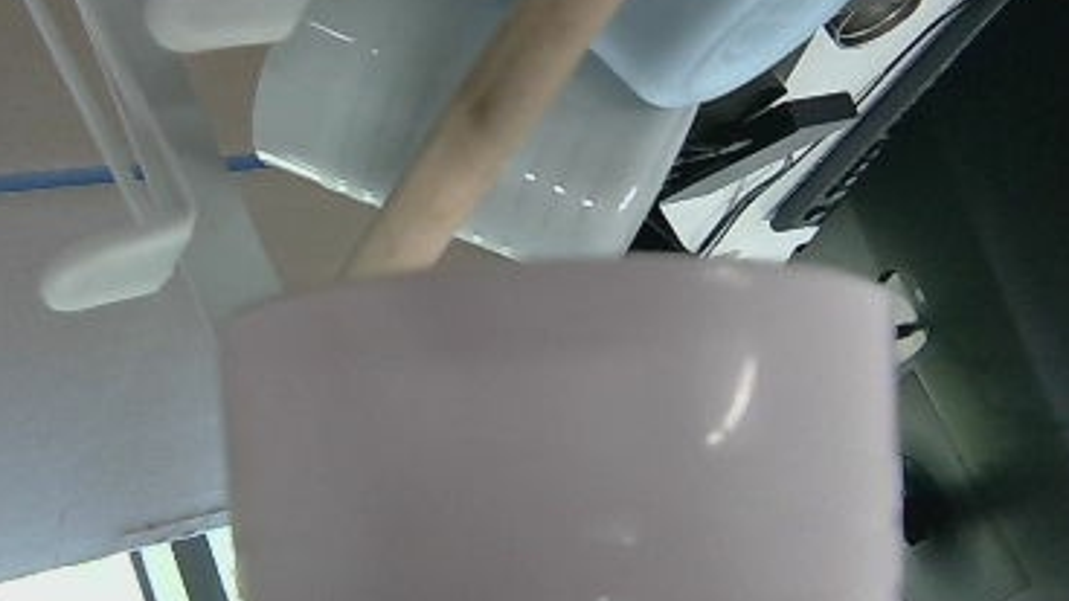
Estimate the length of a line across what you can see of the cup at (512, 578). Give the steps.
Actual size ≈ 5.7 cm
Opposite edges: (241, 587), (900, 566)
Size in pixels = √((900 - 241)² + (587 - 566)²) = 659 px
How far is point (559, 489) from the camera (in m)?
0.099
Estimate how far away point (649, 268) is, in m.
0.101
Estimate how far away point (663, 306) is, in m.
0.101
